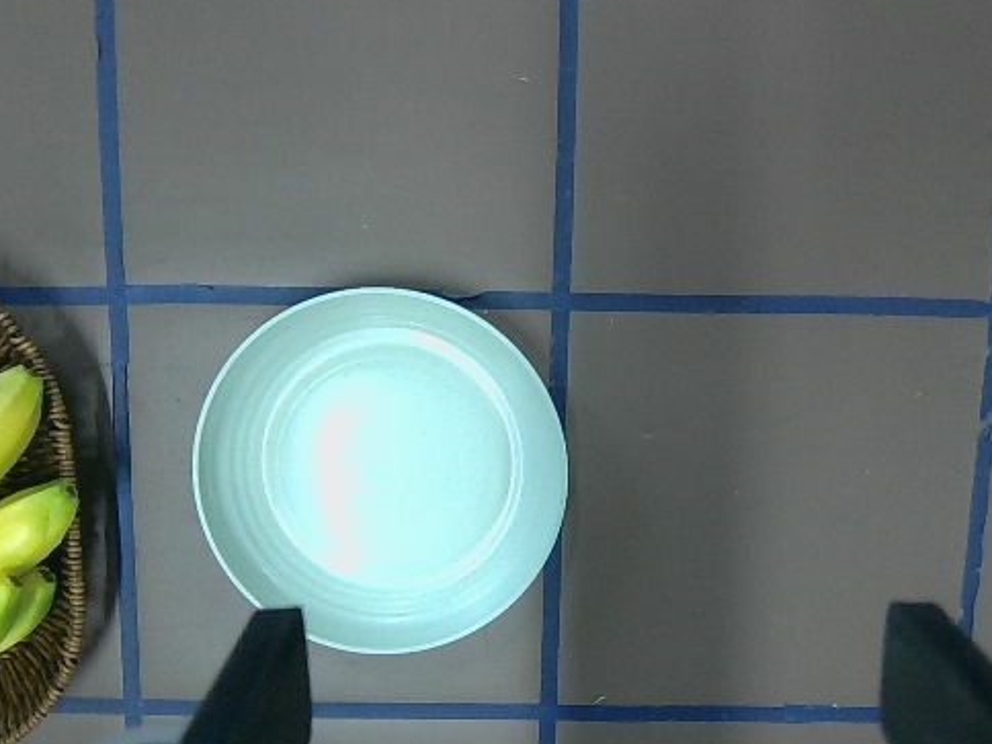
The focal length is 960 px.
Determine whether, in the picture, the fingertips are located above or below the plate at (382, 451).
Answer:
In the picture, the fingertips are below the plate at (382, 451).
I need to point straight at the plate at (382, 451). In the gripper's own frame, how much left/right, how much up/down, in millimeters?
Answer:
Go 97 millimeters to the left and 68 millimeters down.
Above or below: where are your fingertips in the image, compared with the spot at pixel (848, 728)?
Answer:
In the image, the fingertips are above the spot at pixel (848, 728).
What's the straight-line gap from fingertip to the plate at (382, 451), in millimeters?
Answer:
I estimate 372 millimeters.
